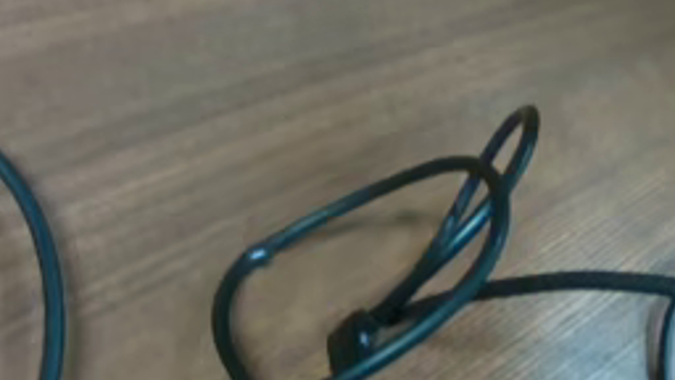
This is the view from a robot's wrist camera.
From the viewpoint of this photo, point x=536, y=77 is 43.9 centimetres away.
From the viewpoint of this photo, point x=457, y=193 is 36.8 centimetres away.
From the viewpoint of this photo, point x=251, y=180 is 34.6 centimetres away.
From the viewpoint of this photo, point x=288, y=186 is 34.9 centimetres away.
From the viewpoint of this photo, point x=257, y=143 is 35.8 centimetres away.
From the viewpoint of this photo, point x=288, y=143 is 36.2 centimetres away.
